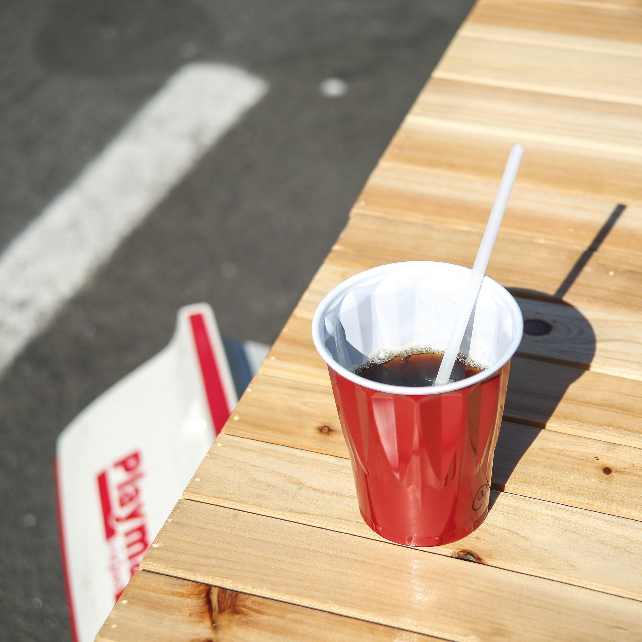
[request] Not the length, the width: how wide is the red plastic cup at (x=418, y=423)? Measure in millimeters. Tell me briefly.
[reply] About 74 mm, judging by the image.
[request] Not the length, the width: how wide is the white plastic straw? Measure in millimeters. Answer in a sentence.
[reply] My estimate is 5 mm.
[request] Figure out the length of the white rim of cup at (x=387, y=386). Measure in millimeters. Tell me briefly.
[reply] Around 85 mm, longest side.
